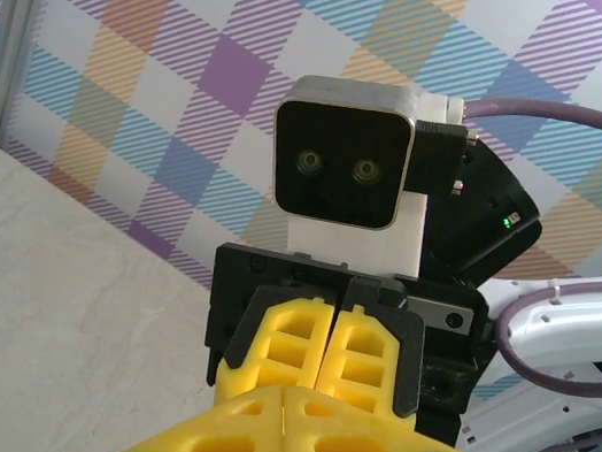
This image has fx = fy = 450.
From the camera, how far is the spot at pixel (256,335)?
12.6 centimetres
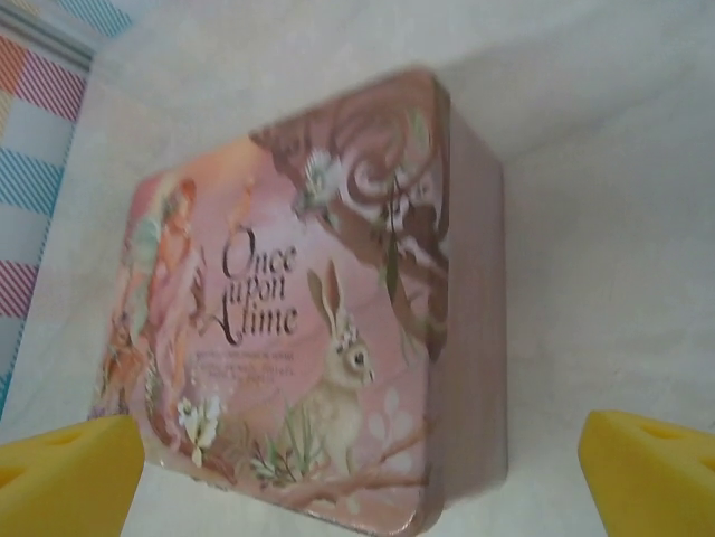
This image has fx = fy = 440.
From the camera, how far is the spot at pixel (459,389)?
16.2 centimetres
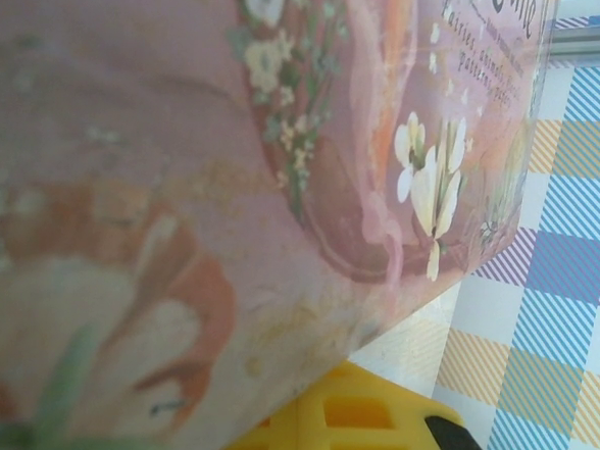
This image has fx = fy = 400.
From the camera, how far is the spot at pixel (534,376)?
55.6 centimetres
